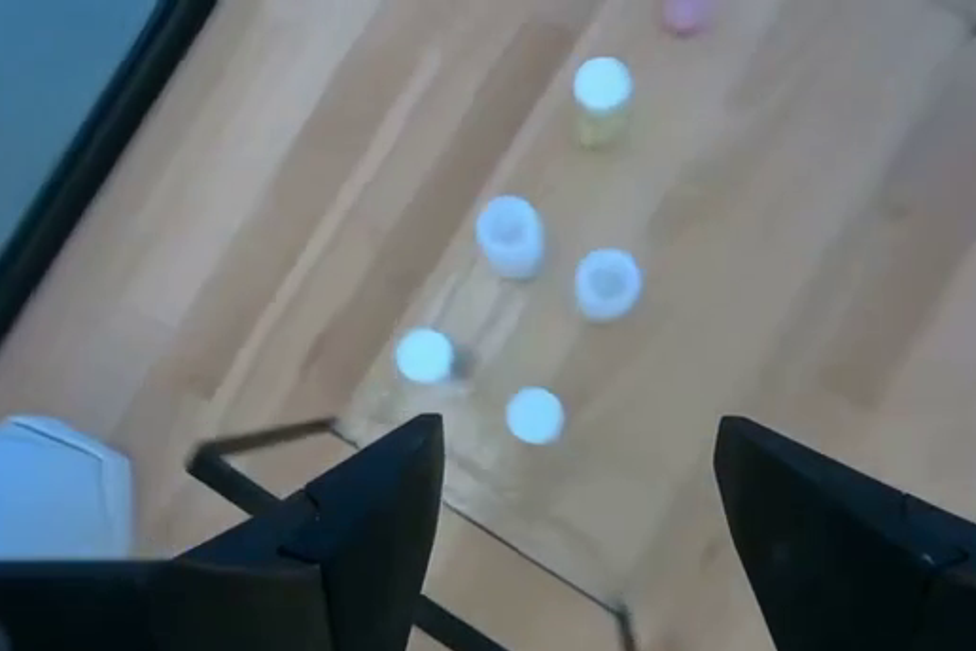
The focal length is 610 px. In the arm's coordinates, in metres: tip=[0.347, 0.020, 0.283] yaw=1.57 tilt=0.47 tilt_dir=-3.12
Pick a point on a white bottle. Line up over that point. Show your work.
White bottle: pixel (507, 220)
Where the gripper would land: (552, 432)
Offset right in the image: about -0.021 m
Offset up in the image: about 0.103 m
Image right, in the arm's axes = (cos(yaw), sin(yaw)) = (cos(1.57), sin(1.57)) = (0.001, 1.000)
Image up, in the arm's axes = (-sin(yaw), cos(yaw)) = (-1.000, 0.001)
Move = offset right * image right + offset up * image up = -0.021 * (0.001, 1.000) + 0.103 * (-1.000, 0.001) = (-0.103, -0.021) m
New position = tip + move = (0.347, 0.020) + (-0.103, -0.021) = (0.244, -0.001) m
Length of the move = sqrt((-0.103)^2 + (-0.021)^2) = 0.105 m
Lined up already (within 0.02 m)? 0.105 >= 0.02, so no
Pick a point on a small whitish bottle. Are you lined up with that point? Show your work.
Small whitish bottle: pixel (604, 78)
Where the gripper would land: (552, 432)
Offset right in the image: about 0.027 m
Offset up in the image: about 0.173 m
Image right, in the arm's axes = (cos(yaw), sin(yaw)) = (cos(1.57), sin(1.57)) = (0.001, 1.000)
Image up, in the arm's axes = (-sin(yaw), cos(yaw)) = (-1.000, 0.001)
Move = offset right * image right + offset up * image up = 0.027 * (0.001, 1.000) + 0.173 * (-1.000, 0.001) = (-0.173, 0.027) m
New position = tip + move = (0.347, 0.020) + (-0.173, 0.027) = (0.174, 0.047) m
Length of the move = sqrt((-0.173)^2 + 0.027^2) = 0.175 m
Lined up (within 0.02 m)? 0.175 >= 0.02, so no
